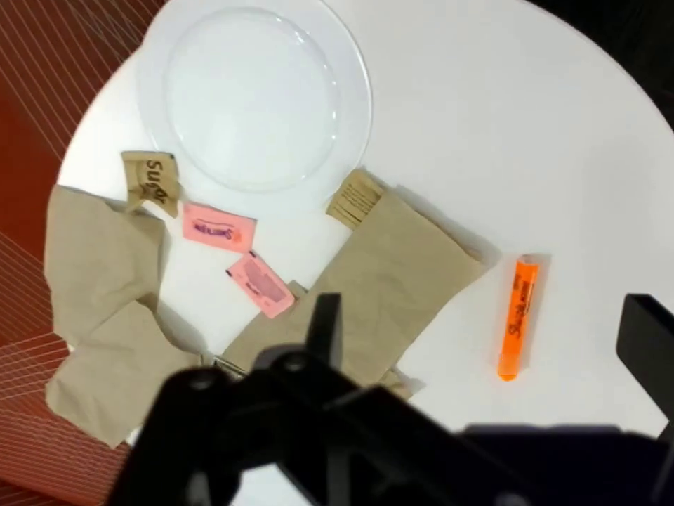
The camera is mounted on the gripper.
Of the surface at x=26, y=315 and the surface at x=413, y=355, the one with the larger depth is the surface at x=26, y=315.
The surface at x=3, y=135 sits 30 in from the camera.
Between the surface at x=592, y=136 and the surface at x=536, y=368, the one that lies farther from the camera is the surface at x=536, y=368.
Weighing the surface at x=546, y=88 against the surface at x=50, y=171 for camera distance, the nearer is the surface at x=546, y=88.
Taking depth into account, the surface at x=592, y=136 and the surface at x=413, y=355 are 10 in apart.
